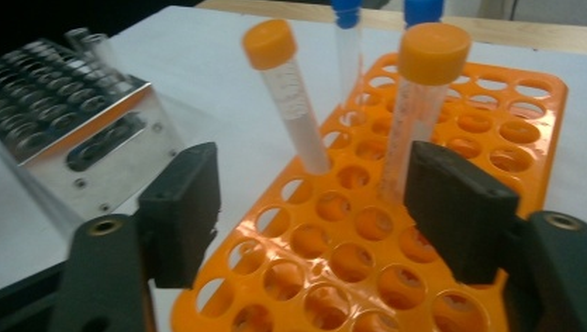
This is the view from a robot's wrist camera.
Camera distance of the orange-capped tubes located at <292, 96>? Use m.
0.136 m or so.

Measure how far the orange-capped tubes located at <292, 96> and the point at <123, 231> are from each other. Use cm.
Roughly 9.1 cm in a straight line.

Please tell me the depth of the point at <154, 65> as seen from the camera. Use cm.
42.5 cm from the camera.

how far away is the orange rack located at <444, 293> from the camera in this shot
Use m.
0.122 m.

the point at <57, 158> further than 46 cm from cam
no

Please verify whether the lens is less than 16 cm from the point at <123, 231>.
yes

